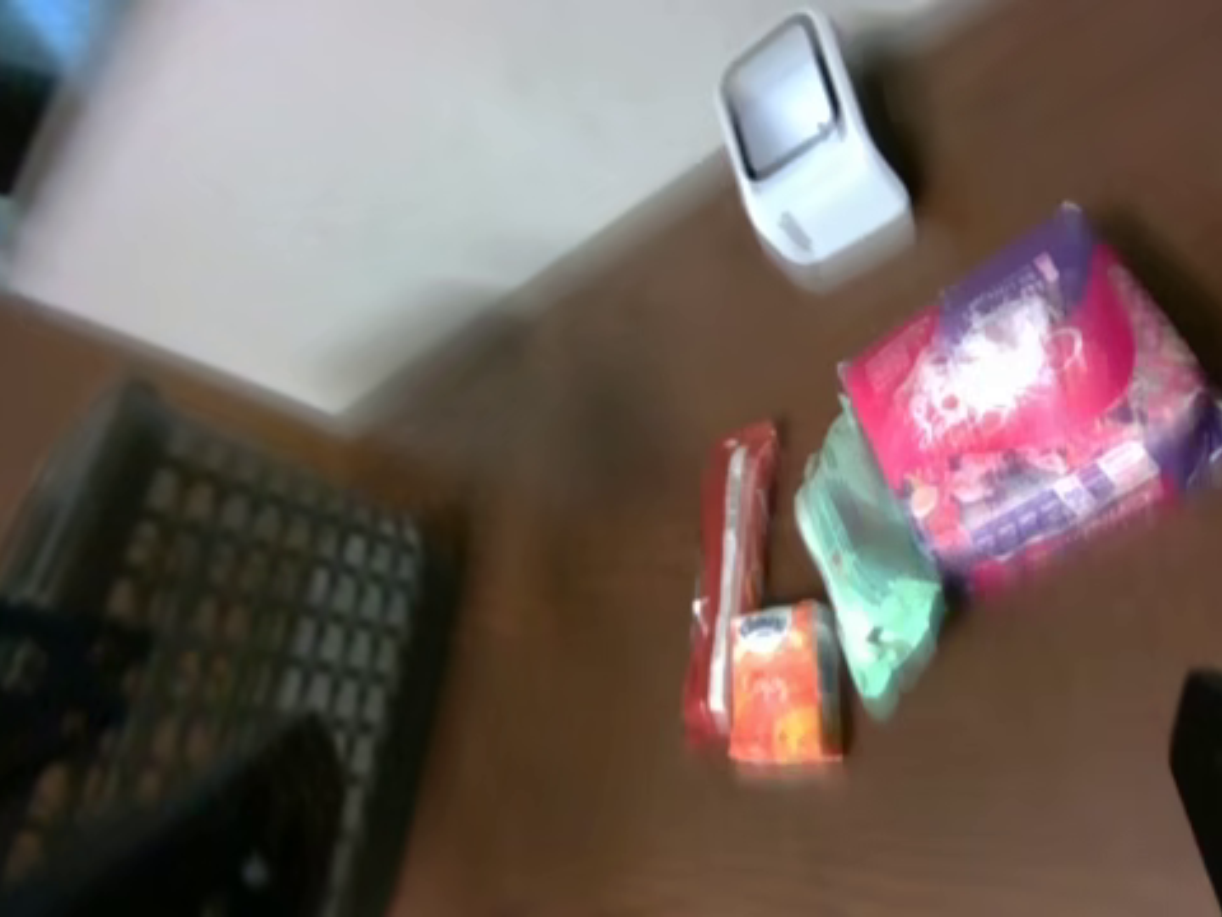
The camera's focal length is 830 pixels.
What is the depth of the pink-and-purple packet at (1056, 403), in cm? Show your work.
Real size ≈ 12.0 cm
Edge pixels: (909, 509), (1168, 324)
Size in pixels = √((1168 − 909)² + (509 − 324)²) = 318 px
Depth = focal length × real size ÷ size in pixels = 830 × 12.0 ÷ 318 = 31.3 cm
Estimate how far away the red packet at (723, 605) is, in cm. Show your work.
Real size ≈ 17.5 cm
Edge pixels: (708, 741), (744, 430)
Size in pixels = √((744 − 708)² + (741 − 430)²) = 313 px
Depth = focal length × real size ÷ size in pixels = 830 × 17.5 ÷ 313 = 46.4 cm
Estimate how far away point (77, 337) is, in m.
0.891
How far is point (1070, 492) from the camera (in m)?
0.311
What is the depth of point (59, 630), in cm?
31.2
